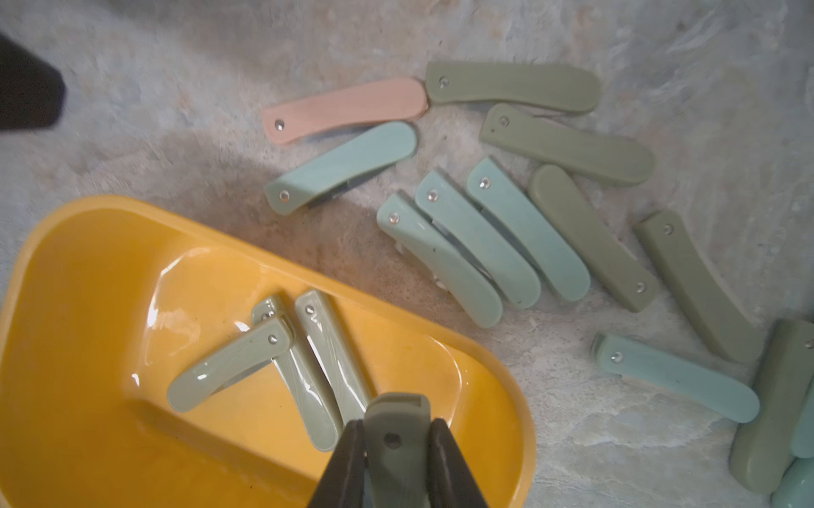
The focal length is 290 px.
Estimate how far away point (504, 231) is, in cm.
17.6
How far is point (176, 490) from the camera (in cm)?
17.6
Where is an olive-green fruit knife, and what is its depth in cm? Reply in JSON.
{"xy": [397, 418], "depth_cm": 8.1}
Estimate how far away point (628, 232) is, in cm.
17.6
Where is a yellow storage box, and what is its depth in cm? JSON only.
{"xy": [87, 352], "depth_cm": 16.5}
